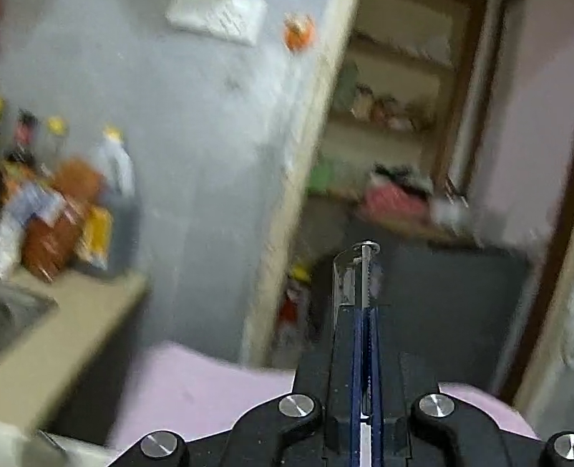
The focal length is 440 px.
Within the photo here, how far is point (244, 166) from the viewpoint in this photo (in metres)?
0.792

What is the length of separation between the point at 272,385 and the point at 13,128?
699mm

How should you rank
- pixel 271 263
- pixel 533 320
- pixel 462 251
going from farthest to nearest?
pixel 462 251 > pixel 533 320 > pixel 271 263

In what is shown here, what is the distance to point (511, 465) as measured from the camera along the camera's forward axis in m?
0.059

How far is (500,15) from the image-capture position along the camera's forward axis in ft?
5.906

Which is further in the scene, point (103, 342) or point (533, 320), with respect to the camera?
point (533, 320)

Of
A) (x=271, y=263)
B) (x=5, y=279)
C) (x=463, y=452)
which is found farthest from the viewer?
(x=271, y=263)

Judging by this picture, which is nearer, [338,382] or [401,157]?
[338,382]

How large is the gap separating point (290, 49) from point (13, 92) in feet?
1.873

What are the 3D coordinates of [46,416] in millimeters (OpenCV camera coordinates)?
(-243, 180, 360)

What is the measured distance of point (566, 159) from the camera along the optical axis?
1.200 meters

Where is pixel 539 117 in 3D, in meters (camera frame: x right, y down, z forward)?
(0.930, -0.432, 1.400)

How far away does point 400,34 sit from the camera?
202.2 cm

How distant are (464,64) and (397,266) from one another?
131.6 cm

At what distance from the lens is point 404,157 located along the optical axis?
84.09 inches

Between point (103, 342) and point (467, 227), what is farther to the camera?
point (467, 227)

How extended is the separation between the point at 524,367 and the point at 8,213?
1.201 metres

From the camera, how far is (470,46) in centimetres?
192.5

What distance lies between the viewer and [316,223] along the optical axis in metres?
2.160

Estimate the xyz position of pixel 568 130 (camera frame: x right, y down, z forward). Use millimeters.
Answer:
(918, -336, 1200)

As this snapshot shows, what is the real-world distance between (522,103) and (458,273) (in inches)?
32.78

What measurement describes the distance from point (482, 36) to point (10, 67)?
81.10 inches

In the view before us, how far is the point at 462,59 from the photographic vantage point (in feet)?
6.390
